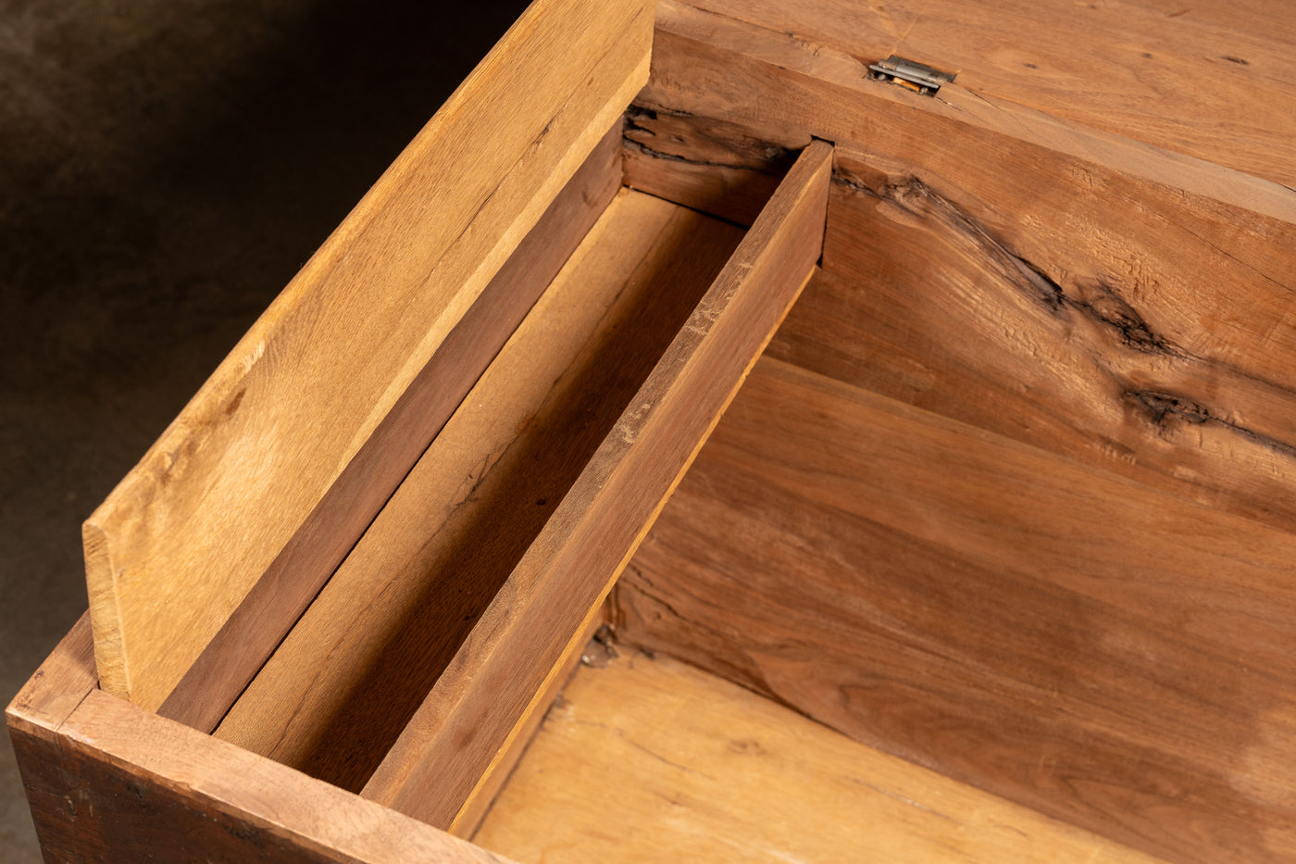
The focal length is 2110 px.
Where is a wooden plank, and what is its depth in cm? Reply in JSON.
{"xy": [608, 510], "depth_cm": 102.8}
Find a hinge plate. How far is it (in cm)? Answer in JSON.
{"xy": [910, 74], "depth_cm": 116.0}
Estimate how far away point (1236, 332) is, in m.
1.148
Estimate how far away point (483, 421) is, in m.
1.150
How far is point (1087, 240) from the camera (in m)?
1.151
